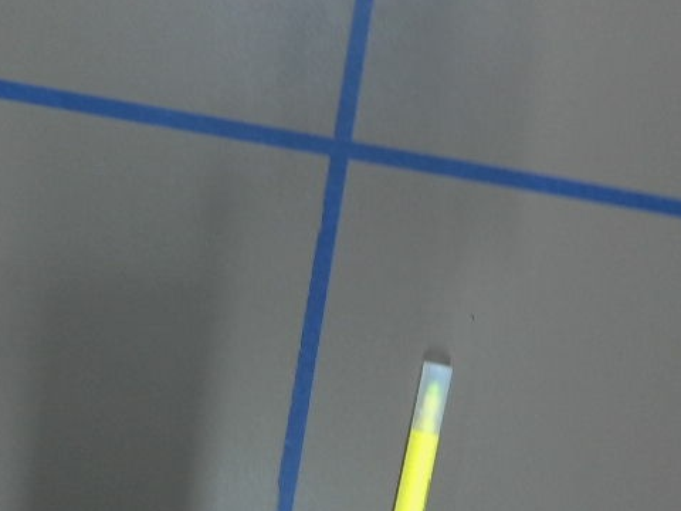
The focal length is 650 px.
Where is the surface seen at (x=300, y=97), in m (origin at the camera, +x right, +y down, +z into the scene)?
(-0.022, -0.086, 0.356)

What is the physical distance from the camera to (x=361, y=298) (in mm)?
353

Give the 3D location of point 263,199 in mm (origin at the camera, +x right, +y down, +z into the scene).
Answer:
(-42, -30, 352)

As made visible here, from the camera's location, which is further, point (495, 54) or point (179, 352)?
point (495, 54)

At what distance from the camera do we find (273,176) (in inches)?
13.89

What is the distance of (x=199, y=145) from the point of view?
13.80 inches

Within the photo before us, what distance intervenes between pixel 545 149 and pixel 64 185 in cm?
26.1

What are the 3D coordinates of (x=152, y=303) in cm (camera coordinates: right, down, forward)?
(-9.9, 2.5, 34.4)

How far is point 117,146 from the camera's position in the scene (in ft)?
1.138

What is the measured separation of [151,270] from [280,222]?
0.073 metres

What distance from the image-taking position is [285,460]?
0.345 m

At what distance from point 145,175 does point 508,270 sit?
0.203 meters

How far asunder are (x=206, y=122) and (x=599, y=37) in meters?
0.224

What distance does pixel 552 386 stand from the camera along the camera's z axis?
1.178 ft

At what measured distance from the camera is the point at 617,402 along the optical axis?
362 mm

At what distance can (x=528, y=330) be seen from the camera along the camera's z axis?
0.360 metres

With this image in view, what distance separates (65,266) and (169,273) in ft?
0.176

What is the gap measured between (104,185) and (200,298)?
0.259 ft

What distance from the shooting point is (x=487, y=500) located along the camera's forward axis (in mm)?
353
